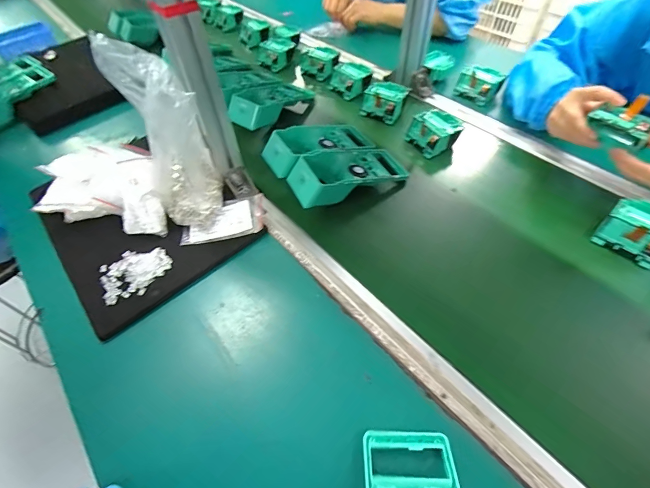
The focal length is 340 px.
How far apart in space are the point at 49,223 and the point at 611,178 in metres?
0.90

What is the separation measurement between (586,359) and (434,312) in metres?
0.26

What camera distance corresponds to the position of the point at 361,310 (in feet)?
1.42

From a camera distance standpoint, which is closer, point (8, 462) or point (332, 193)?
point (332, 193)

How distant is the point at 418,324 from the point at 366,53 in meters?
0.73

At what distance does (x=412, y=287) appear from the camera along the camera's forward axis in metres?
0.65

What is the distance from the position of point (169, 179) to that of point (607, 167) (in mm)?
669

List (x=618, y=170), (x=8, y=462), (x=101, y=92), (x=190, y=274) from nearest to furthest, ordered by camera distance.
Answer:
(x=190, y=274) < (x=618, y=170) < (x=101, y=92) < (x=8, y=462)

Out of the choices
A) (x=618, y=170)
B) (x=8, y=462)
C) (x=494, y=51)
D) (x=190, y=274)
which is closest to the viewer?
(x=190, y=274)

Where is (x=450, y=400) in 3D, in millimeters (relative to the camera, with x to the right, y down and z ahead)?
(131, 164, 361)

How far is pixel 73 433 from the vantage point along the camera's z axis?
134.1 cm

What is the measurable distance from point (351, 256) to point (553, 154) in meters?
0.39

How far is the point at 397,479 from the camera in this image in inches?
11.84

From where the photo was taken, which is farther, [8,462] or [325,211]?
[8,462]

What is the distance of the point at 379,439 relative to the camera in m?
0.33

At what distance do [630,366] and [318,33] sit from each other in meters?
0.98

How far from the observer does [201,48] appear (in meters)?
0.43

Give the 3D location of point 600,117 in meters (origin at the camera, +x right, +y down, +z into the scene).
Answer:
(0.383, -0.175, 0.478)

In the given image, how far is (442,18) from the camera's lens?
834mm

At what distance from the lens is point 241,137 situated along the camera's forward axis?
634 mm

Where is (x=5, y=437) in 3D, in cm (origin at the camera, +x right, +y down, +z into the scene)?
(-114.9, 69.5, 123.6)

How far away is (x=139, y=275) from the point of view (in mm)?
464

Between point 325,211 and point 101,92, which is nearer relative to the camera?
point 325,211
